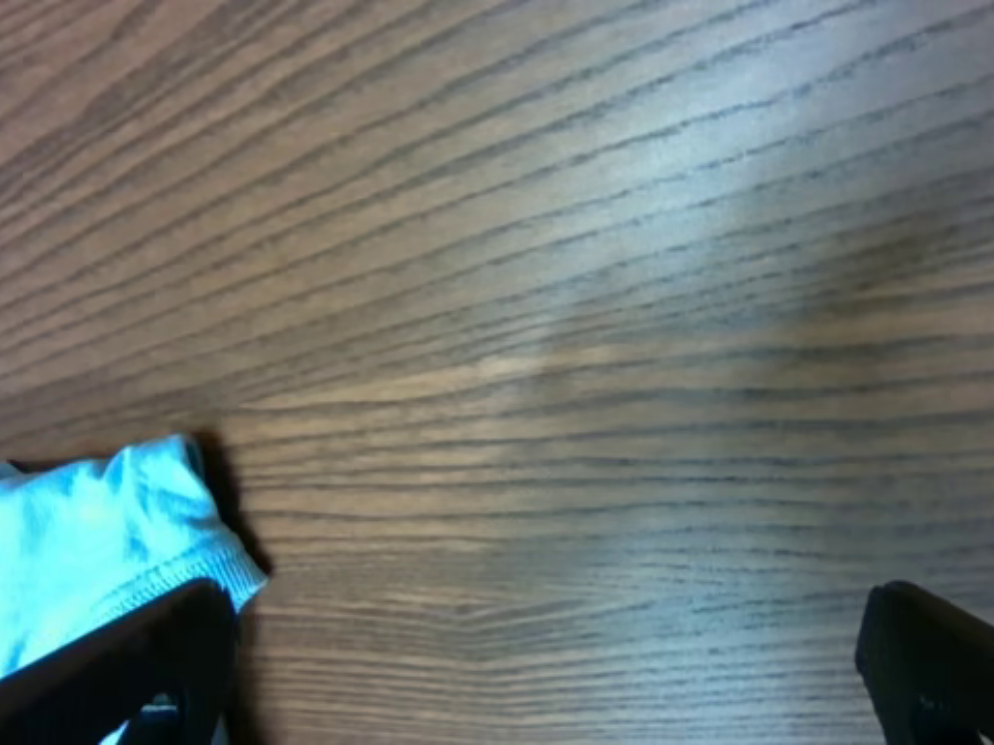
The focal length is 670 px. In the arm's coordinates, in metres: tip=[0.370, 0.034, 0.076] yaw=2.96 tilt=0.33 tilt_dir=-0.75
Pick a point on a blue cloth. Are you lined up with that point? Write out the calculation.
Blue cloth: at (36, 555)
Where the gripper would land: (640, 426)
Offset right in the picture ≈ -0.179 m
Offset up in the picture ≈ -0.050 m
Picture right, in the arm's axes = (cos(yaw), sin(yaw)) = (cos(2.96), sin(2.96)) = (-0.984, 0.181)
Picture up, in the arm's axes = (-sin(yaw), cos(yaw)) = (-0.181, -0.984)
Move = offset right × picture right + offset up × picture up = -0.179 × (-0.984, 0.181) + (-0.050) × (-0.181, -0.984) = (0.185, 0.017) m
Target = tip + move = (0.370, 0.034) + (0.185, 0.017) = (0.555, 0.051) m
Distance to move = √(0.185² + 0.017²) = 0.186 m
Lined up (within 0.02 m)? 0.186 ≥ 0.02, so no
